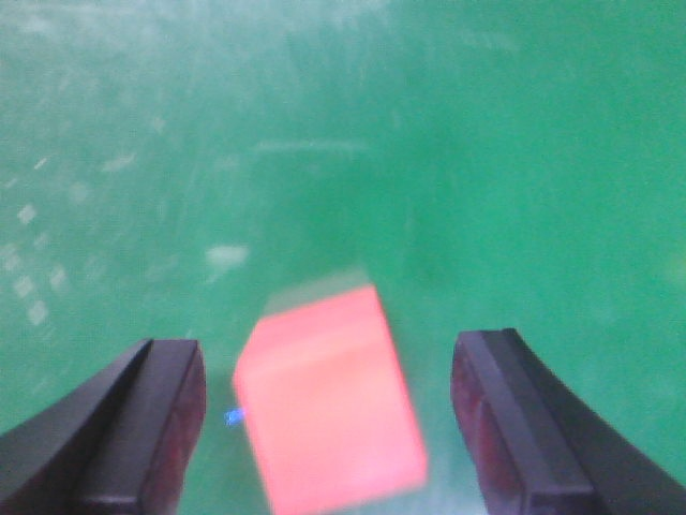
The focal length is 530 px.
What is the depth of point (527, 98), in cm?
15.0
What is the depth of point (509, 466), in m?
0.081
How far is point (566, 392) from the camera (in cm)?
9.2
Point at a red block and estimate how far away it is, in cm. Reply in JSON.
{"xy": [334, 435], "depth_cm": 12.0}
